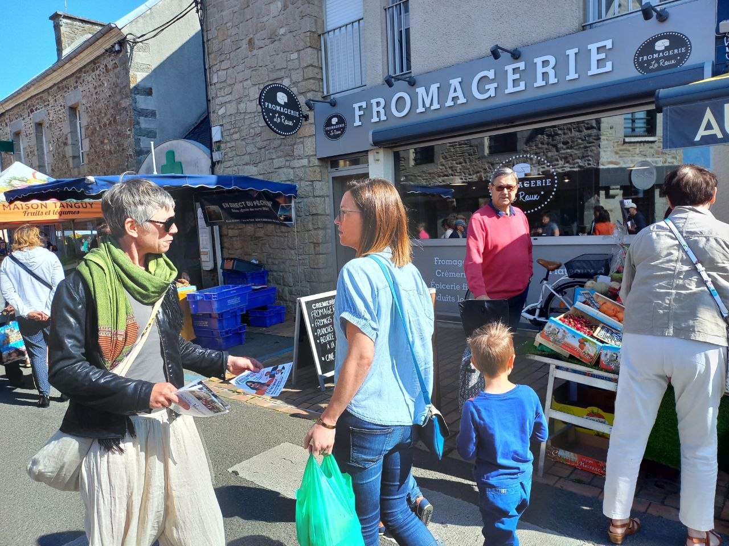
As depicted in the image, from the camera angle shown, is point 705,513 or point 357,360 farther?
point 705,513

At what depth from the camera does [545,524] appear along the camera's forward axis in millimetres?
2855

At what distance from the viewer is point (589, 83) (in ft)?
19.4

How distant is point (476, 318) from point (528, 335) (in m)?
3.59

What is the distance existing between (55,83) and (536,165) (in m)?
14.8

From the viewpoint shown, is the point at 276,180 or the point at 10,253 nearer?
the point at 10,253

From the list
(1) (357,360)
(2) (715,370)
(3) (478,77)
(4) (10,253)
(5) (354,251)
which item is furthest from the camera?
(5) (354,251)

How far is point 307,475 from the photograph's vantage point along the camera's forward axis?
1959mm

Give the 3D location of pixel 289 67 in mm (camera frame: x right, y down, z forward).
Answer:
(-1326, -3608, 9016)

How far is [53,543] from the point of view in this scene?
2943mm

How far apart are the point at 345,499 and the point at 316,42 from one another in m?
8.40

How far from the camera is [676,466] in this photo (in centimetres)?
297

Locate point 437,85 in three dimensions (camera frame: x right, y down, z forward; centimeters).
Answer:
(102, -264, 719)

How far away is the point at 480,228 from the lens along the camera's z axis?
3.84 metres

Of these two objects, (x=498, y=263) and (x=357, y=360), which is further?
(x=498, y=263)

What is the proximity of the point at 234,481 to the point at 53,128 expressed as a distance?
52.5 feet

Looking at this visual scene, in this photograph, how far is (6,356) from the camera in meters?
5.95

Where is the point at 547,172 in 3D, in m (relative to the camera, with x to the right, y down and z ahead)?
(2.43, -1.33, 6.81)

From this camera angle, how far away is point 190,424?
2086mm

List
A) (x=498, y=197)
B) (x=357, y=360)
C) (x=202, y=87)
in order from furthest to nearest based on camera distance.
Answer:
(x=202, y=87) > (x=498, y=197) > (x=357, y=360)

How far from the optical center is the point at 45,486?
143 inches

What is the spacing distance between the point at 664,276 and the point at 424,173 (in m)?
5.87

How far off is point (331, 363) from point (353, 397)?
3.47 meters
